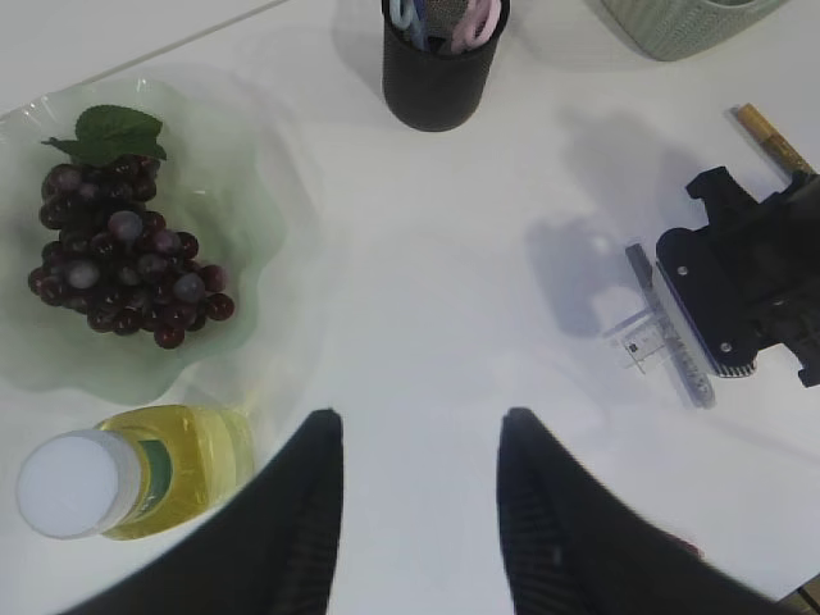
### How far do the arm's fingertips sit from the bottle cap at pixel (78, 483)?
179 mm

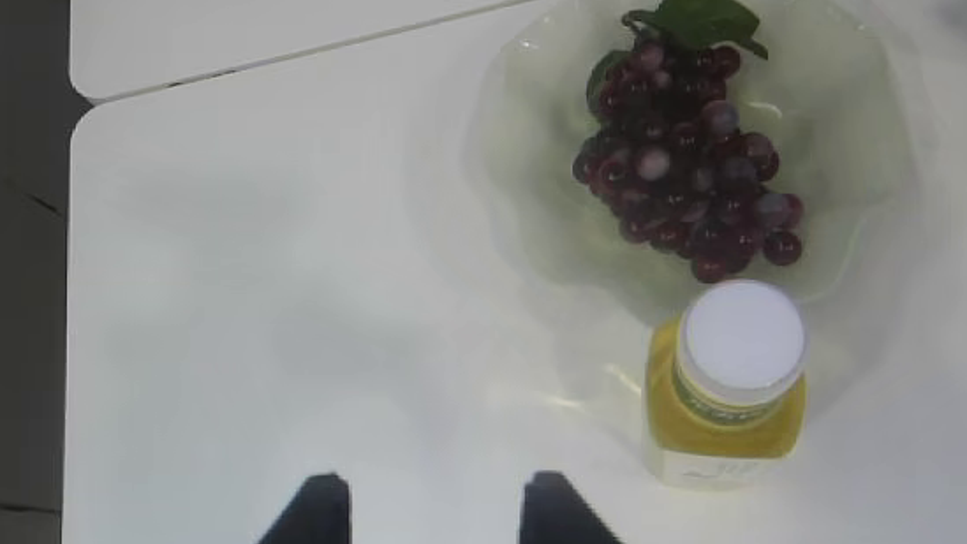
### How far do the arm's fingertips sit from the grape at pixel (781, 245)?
384 mm

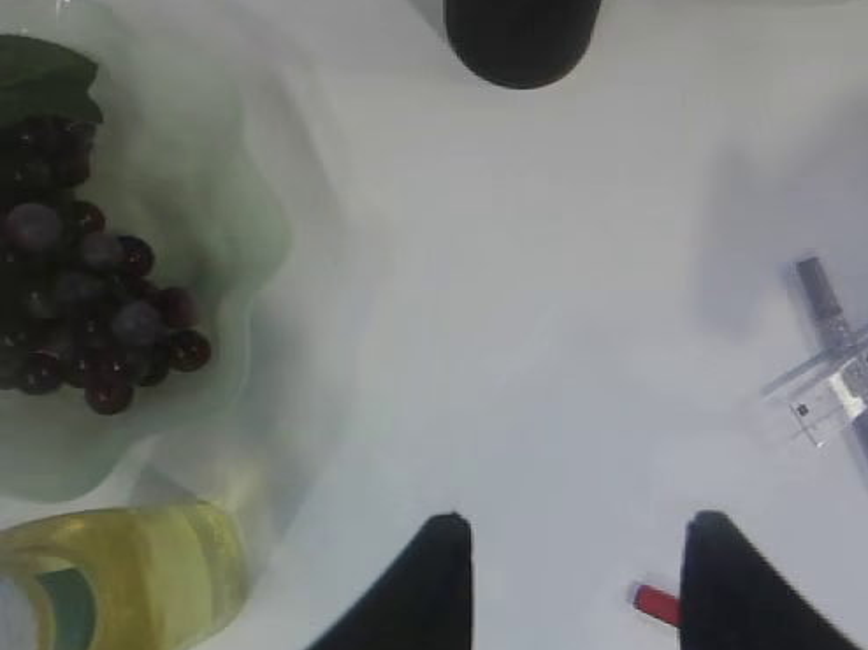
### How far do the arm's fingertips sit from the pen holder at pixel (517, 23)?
333 mm

